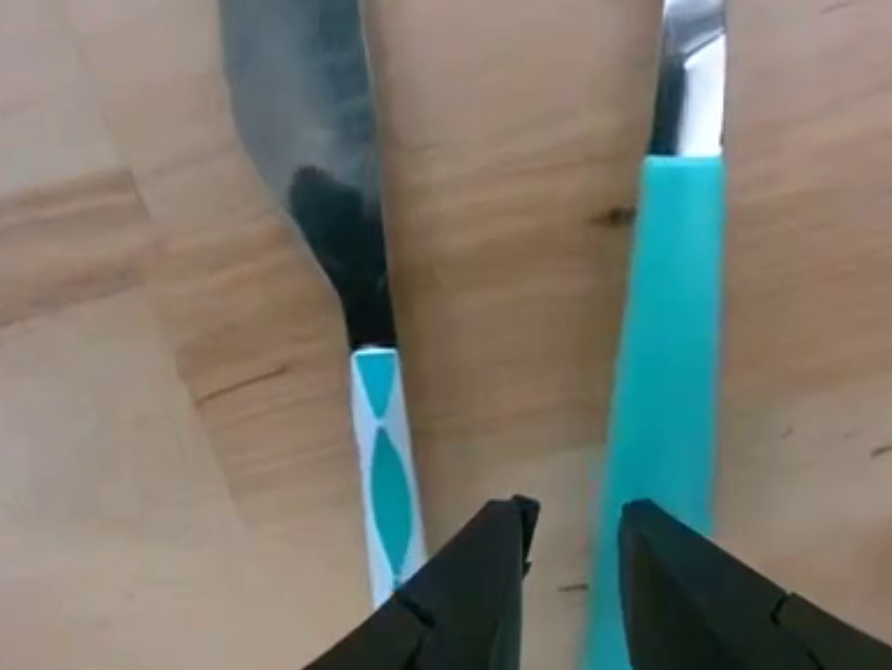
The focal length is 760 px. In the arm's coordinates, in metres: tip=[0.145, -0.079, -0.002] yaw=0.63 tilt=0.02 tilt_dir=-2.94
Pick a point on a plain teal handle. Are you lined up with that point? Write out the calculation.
Plain teal handle: pixel (666, 382)
Where the gripper would land: (586, 503)
Offset right in the picture ≈ 0.008 m
Offset up in the picture ≈ 0.024 m
Picture right, in the arm's axes = (cos(yaw), sin(yaw)) = (cos(0.63), sin(0.63)) = (0.808, 0.589)
Picture up, in the arm's axes = (-sin(yaw), cos(yaw)) = (-0.589, 0.808)
Move = offset right * picture right + offset up * picture up = 0.008 * (0.808, 0.589) + 0.024 * (-0.589, 0.808) = (-0.008, 0.024) m
Target = tip + move = (0.145, -0.079) + (-0.008, 0.024) = (0.137, -0.055) m
Distance to move = sqrt((-0.008)^2 + 0.024^2) = 0.025 m
Lined up (within 0.02 m)? 0.025 >= 0.02, so no
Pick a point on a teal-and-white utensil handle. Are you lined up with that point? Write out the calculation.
Teal-and-white utensil handle: pixel (377, 403)
Where the gripper would land: (586, 503)
Offset right in the picture ≈ -0.031 m
Offset up in the picture ≈ 0.019 m
Picture right, in the arm's axes = (cos(yaw), sin(yaw)) = (cos(0.63), sin(0.63)) = (0.808, 0.589)
Picture up, in the arm's axes = (-sin(yaw), cos(yaw)) = (-0.589, 0.808)
Move = offset right * picture right + offset up * picture up = -0.031 * (0.808, 0.589) + 0.019 * (-0.589, 0.808) = (-0.036, -0.003) m
Target = tip + move = (0.145, -0.079) + (-0.036, -0.003) = (0.109, -0.082) m
Distance to move = sqrt((-0.036)^2 + (-0.003)^2) = 0.036 m
Lined up (within 0.02 m)? 0.036 >= 0.02, so no
